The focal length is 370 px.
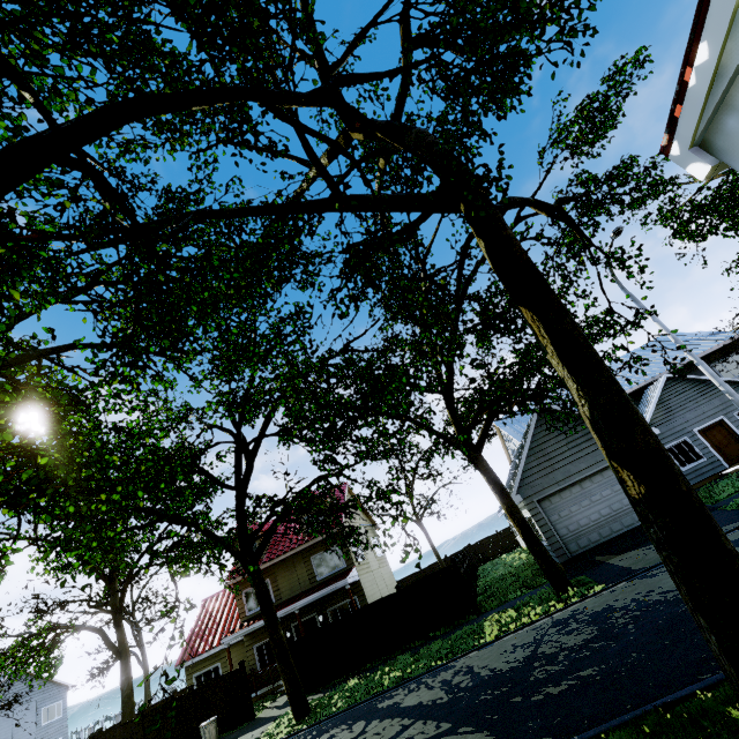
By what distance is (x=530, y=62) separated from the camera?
6.58m

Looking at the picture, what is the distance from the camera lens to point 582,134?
45.9ft

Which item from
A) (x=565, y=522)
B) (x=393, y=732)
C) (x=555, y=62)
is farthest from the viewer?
(x=565, y=522)

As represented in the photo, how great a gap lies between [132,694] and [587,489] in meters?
27.1

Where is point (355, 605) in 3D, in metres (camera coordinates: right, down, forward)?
(-0.77, 12.60, 19.72)

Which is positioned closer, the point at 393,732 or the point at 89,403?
the point at 393,732

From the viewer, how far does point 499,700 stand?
743 centimetres

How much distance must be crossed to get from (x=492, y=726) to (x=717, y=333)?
29596mm

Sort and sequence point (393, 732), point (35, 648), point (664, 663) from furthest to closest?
point (35, 648)
point (393, 732)
point (664, 663)

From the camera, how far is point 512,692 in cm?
751

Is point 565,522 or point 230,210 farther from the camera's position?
point 565,522

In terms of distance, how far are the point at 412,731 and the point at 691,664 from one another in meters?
5.63

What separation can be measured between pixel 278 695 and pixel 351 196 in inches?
898

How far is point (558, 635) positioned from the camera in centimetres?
931

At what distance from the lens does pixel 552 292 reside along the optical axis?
5629 mm

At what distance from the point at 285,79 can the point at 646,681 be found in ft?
38.6

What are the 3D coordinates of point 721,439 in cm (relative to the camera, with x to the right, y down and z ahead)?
(1869, 371, 1964)

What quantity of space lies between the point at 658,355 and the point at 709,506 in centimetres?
1622

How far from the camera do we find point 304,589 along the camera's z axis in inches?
883

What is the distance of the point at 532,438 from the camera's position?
17.5 metres

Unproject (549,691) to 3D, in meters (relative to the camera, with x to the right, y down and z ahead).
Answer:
(3.33, 5.97, 6.86)

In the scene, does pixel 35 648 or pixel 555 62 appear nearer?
pixel 555 62

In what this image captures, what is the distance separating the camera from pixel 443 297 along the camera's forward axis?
589 cm
